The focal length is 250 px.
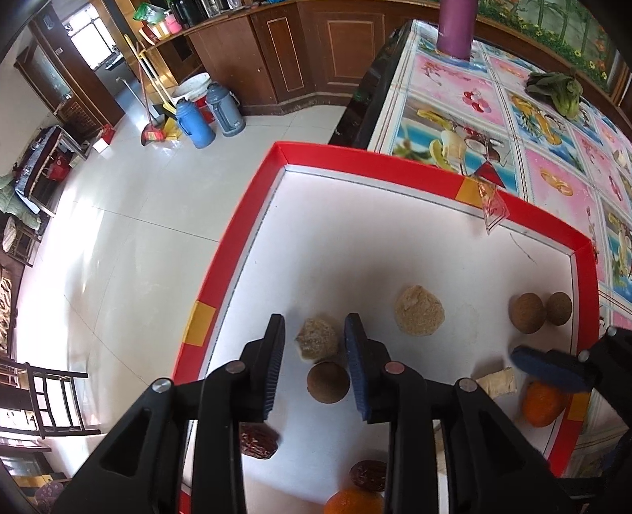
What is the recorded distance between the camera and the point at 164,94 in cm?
127.7

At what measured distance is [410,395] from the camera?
0.06 meters

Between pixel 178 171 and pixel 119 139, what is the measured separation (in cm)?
148.9

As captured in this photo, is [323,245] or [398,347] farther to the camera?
[323,245]

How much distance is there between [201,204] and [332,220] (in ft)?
3.93

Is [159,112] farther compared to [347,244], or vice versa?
[159,112]

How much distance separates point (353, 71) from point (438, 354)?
56.27 inches

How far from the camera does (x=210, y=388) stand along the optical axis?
0.07 m

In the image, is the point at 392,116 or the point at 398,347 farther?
the point at 392,116

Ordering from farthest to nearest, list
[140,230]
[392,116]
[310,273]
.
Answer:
[140,230] → [392,116] → [310,273]

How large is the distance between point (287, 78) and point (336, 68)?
0.28m

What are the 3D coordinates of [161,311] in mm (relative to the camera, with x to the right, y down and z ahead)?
(-730, 257, 977)

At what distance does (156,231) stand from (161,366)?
718 millimetres

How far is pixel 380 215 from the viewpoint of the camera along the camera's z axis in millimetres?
153

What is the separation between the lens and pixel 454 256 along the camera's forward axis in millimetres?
138

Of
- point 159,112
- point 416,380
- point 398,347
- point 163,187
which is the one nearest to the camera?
point 416,380

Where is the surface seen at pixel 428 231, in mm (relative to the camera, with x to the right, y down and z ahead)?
(72, -17, 146)

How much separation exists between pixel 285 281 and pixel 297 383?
6.0 centimetres

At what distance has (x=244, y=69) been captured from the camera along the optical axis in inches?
40.84

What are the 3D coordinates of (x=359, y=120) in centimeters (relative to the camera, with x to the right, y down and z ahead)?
(4.1, -12.9, 20.5)

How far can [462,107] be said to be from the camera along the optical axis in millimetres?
205

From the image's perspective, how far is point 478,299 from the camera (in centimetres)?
12.6

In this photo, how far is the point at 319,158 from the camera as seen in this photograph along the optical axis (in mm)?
157
